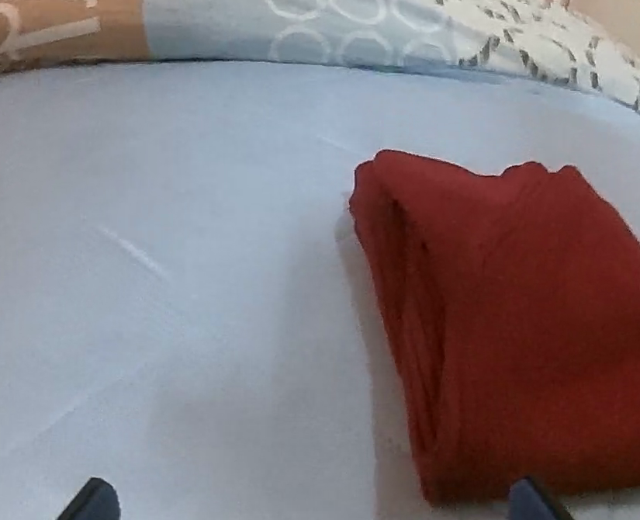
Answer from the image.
Is the patterned duvet at (231, 8) less than 1400 mm from the camera?
Yes.
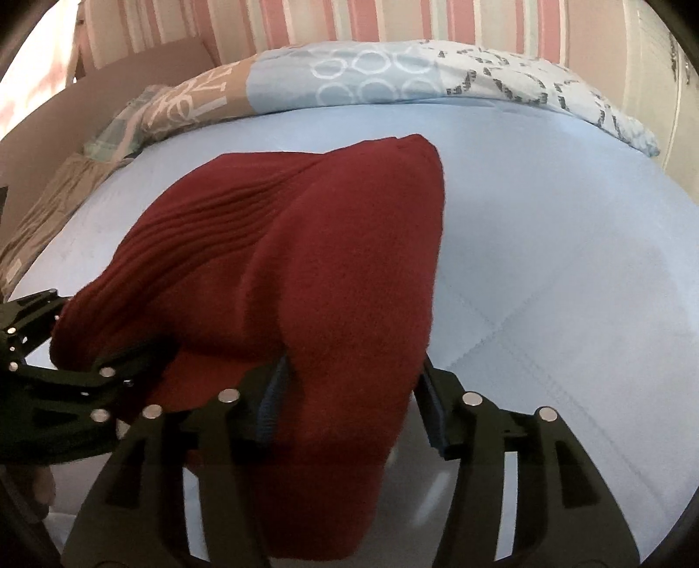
Is point (489, 200) less than 500 mm from the camera?
Yes.
